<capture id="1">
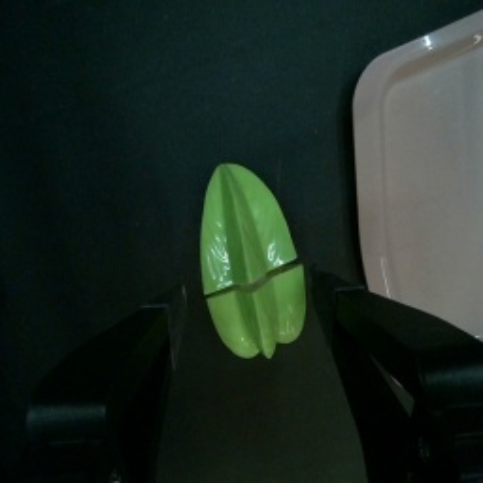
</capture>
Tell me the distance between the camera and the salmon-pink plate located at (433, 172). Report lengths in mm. about 156 mm
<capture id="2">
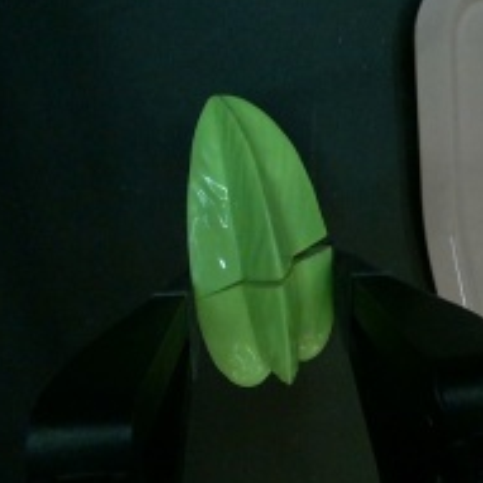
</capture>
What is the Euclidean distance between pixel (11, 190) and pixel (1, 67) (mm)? about 41 mm
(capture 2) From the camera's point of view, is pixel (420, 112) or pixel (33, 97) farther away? pixel (33, 97)
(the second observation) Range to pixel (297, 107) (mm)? about 158 mm
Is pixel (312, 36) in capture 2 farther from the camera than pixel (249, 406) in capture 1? no
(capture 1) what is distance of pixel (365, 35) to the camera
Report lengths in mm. about 144 mm
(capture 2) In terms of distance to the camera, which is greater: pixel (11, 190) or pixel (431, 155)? pixel (11, 190)
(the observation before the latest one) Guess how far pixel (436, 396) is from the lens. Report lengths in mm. about 72 mm
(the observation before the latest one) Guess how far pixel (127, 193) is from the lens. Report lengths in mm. about 169 mm
